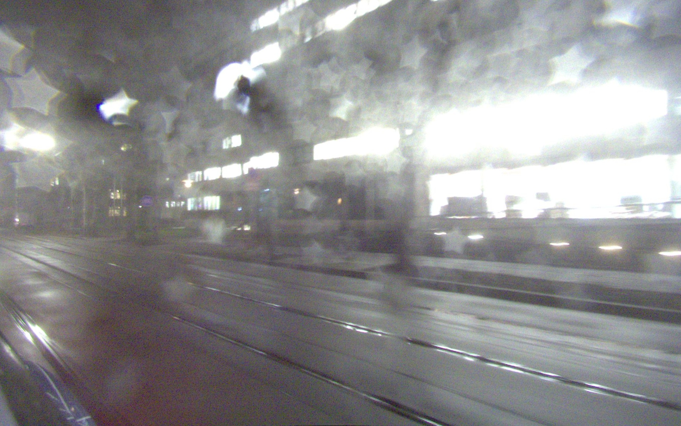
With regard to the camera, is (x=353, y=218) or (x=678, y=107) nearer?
(x=678, y=107)

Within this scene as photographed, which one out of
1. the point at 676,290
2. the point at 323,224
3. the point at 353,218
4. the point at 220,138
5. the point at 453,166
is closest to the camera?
the point at 676,290

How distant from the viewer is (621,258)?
10423mm

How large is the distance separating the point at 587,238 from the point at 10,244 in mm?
29816

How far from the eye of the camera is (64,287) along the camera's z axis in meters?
7.80

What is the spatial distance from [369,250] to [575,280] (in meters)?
8.69

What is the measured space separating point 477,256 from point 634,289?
5617 mm

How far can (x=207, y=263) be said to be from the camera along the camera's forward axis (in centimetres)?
1233

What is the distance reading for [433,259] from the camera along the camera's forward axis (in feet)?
41.1

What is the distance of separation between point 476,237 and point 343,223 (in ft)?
26.8

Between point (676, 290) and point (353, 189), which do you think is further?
point (353, 189)

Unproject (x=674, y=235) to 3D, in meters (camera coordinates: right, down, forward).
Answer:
(11.52, 0.79, 12.01)

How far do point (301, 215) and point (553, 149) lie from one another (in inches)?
691

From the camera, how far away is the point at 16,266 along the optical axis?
1128 cm

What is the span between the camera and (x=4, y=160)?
37876 millimetres

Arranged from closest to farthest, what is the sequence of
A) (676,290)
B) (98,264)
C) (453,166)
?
(676,290), (98,264), (453,166)

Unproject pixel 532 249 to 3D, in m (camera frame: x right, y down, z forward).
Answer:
(6.84, 1.25, 12.24)

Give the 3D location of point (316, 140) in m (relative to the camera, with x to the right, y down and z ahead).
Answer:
(-1.40, -5.27, 26.80)

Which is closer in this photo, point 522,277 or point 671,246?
point 522,277

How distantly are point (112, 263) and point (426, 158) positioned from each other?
17971mm

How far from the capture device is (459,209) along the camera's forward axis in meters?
21.3

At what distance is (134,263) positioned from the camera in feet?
39.1

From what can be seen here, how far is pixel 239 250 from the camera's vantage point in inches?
659
